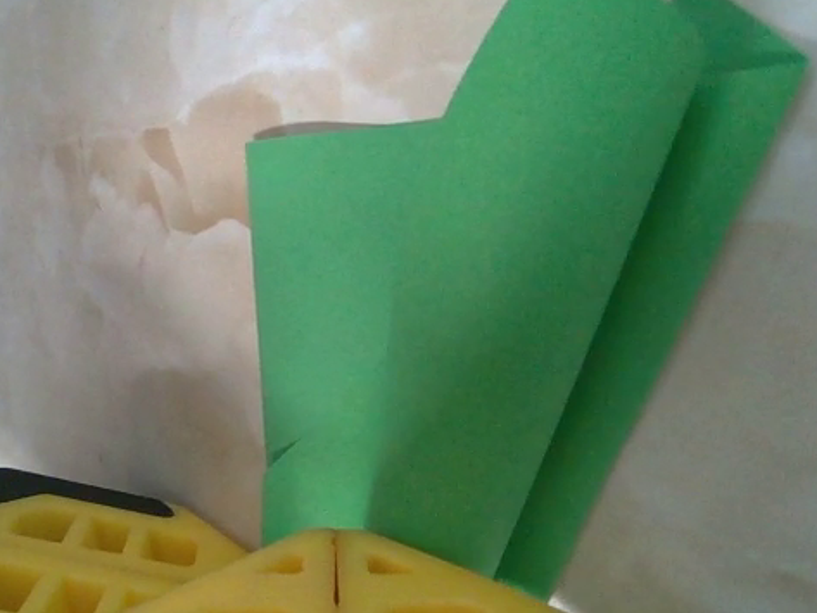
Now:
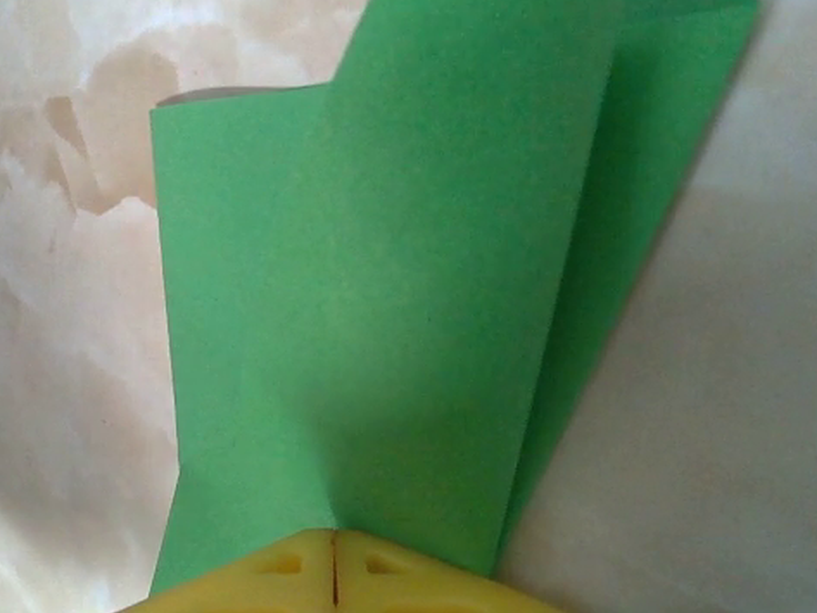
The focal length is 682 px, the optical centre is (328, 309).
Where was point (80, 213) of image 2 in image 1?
[173, 233]
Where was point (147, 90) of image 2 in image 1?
[250, 125]
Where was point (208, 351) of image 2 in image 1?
[302, 358]
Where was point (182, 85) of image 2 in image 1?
[285, 120]
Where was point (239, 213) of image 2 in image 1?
[340, 235]
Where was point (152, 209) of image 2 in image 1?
[248, 231]
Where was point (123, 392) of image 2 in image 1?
[210, 397]
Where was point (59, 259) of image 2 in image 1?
[148, 275]
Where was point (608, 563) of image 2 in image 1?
[683, 537]
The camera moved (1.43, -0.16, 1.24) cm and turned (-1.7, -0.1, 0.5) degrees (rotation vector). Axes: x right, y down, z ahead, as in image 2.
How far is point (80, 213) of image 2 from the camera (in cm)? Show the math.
In image 1: (173, 233)
Lens distortion: small
With the camera's turn undone = (173, 233) rotated by (1.7, 0.1, -0.5) degrees = (173, 214)
Disparity in x = 173 - 80 = 93 px
Pixels from centre = 173 - 328 = -155 px
Depth = (focal length * move right - pixels from centre * move ahead) / disparity = (682 * 1.43 - (-155) * 1.24) / 93 = (975.26 - (-192.2)) / 93 = 1167.46 / 93 = 12.6 cm
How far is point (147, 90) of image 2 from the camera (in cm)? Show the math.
In image 1: (250, 125)
Lens distortion: small
With the camera's turn undone = (250, 125) rotated by (1.7, 0.1, -0.5) degrees = (249, 104)
Disparity in x = 249 - 147 = 102 px
Pixels from centre = 249 - 328 = -79 px
Depth = (focal length * move right - pixels from centre * move ahead) / disparity = (682 * 1.43 - (-79) * 1.24) / 102 = (975.26 - (-97.96)) / 102 = 1073.22 / 102 = 10.5 cm
